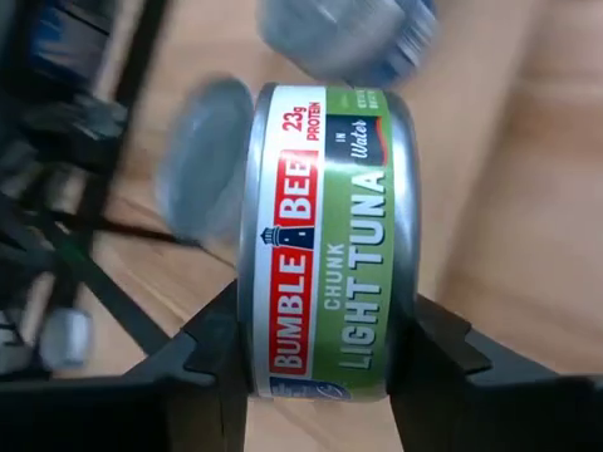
- How far off is the green-labelled tuna tin located at (331, 239) from whoever took this picture, in inches? Round it. Just the number.
= 3
- Give me the range from the camera to point (359, 416). Use inches. Round it. Just the number.
= 11
- What's the z-distance of point (332, 235) from the camera, in inches? Round it. Just the number.
= 3
- Tell me which of point (226, 373) and point (39, 83) is more distant from the lens.
= point (39, 83)
- Do you think point (583, 355) or point (415, 411) is closer to the camera?
= point (415, 411)
- Tell me the distance between point (226, 373) and point (39, 83). Use inches. Round it. Just the number.
= 37
- please estimate depth for point (305, 97)
Use inches. Round it. Just the number.
= 3
- Tell me how far it is between point (359, 416) and the green-labelled tuna tin located at (331, 239). Use inches. Round it. Just the number.
= 9
